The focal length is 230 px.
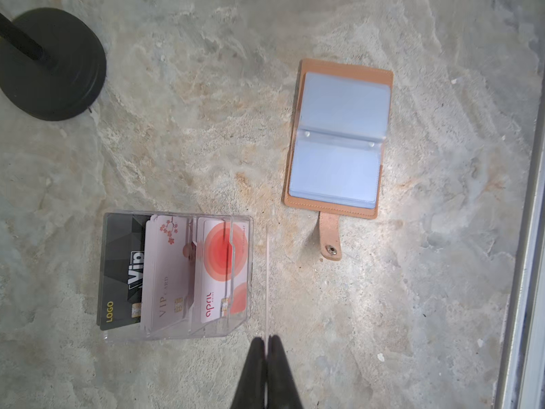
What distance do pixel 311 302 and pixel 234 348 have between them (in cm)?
9.4

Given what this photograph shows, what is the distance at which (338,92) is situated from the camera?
0.27m

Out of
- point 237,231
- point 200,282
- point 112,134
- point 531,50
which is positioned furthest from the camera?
point 531,50

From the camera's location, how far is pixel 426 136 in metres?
0.27

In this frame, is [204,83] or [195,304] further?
[204,83]

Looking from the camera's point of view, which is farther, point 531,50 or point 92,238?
point 531,50

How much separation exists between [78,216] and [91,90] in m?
0.13

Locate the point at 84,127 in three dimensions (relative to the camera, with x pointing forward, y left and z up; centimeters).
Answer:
(25.5, 21.1, 8.0)

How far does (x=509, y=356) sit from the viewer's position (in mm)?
248

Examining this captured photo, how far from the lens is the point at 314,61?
10.80 inches

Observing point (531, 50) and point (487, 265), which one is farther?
point (531, 50)

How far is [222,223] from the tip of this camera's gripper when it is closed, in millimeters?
137

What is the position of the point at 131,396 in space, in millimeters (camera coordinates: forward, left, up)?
(226, 146, -187)

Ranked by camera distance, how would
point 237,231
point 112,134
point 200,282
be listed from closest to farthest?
point 200,282 → point 237,231 → point 112,134

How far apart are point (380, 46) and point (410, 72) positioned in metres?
0.05

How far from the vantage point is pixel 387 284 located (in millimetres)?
252

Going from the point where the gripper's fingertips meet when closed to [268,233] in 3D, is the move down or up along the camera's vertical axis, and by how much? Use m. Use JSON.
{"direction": "up", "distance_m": 0.023}

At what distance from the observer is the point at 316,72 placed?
272 mm

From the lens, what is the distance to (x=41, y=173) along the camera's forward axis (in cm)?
24.7

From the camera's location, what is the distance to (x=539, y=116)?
0.928 ft

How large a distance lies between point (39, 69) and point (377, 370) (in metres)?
0.48

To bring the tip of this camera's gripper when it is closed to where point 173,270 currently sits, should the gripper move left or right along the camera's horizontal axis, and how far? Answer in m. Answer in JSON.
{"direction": "left", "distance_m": 0.082}

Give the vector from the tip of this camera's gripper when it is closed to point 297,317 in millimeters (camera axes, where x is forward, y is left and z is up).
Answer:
(150, -29, -60)

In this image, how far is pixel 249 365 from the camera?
0.07 meters

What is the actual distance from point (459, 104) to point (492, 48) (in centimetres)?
7.8

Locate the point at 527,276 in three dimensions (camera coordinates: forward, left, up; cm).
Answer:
(25.8, -28.4, -7.5)

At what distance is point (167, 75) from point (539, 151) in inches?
17.18
